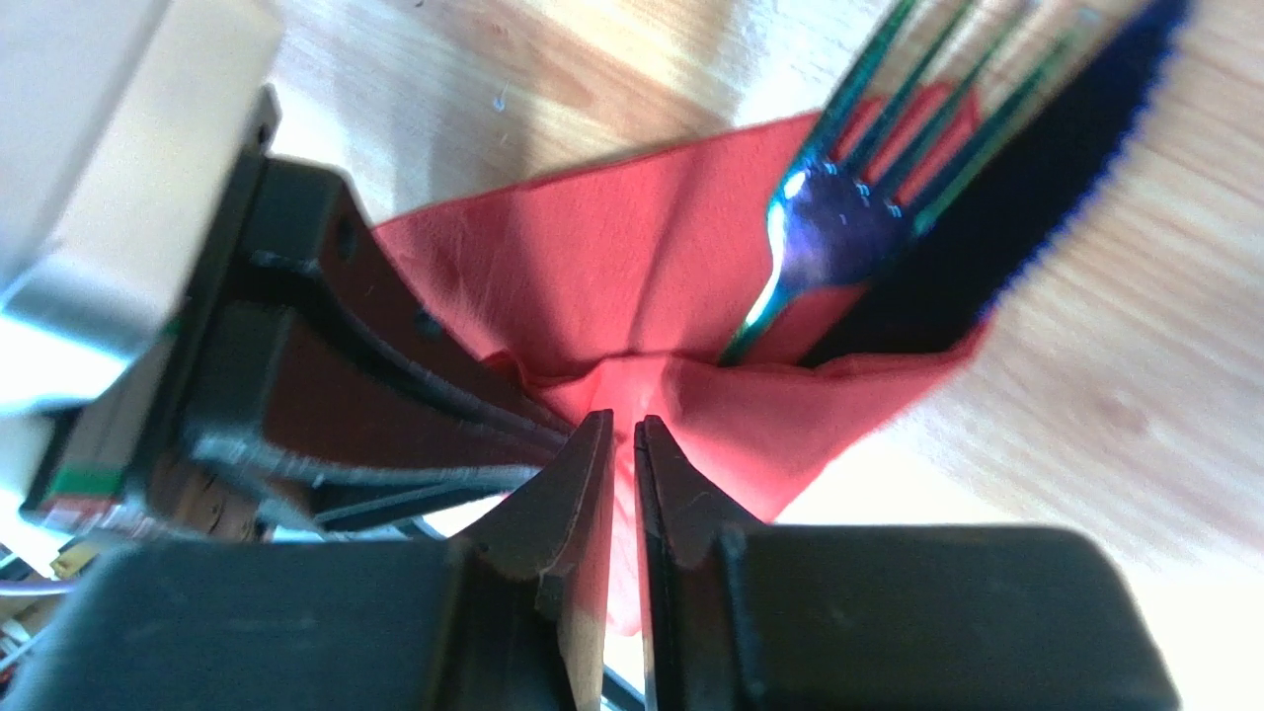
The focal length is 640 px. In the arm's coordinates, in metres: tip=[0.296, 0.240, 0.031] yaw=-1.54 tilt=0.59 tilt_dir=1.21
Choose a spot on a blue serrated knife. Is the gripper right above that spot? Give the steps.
Blue serrated knife: pixel (923, 304)
Going straight down, the gripper lands at: (652, 391)
Gap right in the picture ≈ 0.052 m
Gap up in the picture ≈ 0.042 m
Picture right, in the arm's axes = (cos(yaw), sin(yaw)) = (cos(-1.54), sin(-1.54)) = (0.031, -1.000)
Picture up, in the arm's axes = (-sin(yaw), cos(yaw)) = (1.000, 0.031)
Move = gap right × picture right + gap up × picture up = 0.052 × (0.031, -1.000) + 0.042 × (1.000, 0.031) = (0.044, -0.051) m
New position = tip + move = (0.296, 0.240) + (0.044, -0.051) = (0.340, 0.189) m
Length of the move = √(0.044² + (-0.051)²) = 0.067 m
Lined up (within 0.02 m)? 0.067 ≥ 0.02, so no
